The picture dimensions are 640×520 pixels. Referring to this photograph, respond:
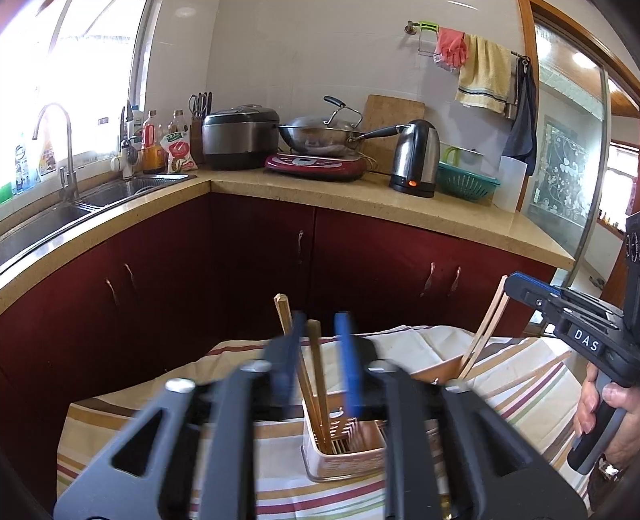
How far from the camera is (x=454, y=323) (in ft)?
2.10

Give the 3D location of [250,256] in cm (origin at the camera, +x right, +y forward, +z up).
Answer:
(-22.0, 76.4, 1.1)

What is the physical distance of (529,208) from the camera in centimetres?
93.3

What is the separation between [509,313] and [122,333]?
1.07 m

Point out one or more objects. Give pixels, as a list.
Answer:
- tan perforated utensil holder [345, 453]
- sink [59, 216]
- striped cloth [93, 430]

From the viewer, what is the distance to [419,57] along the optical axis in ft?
2.43

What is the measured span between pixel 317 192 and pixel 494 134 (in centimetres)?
88.5

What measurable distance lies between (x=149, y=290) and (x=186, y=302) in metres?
0.16

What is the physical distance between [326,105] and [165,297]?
39.99 inches

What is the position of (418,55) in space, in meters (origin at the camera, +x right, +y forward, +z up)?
(0.428, 0.736, 0.890)

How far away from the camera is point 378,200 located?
0.58 metres

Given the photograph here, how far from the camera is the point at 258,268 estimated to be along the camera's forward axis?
0.78 metres

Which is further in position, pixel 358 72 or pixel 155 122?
pixel 358 72

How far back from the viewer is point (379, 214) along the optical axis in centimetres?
56.6

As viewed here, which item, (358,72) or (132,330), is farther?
(358,72)

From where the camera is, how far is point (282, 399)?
0.07 metres

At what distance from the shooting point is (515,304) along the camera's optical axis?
0.57 meters

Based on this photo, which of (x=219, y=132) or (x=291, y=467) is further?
(x=219, y=132)
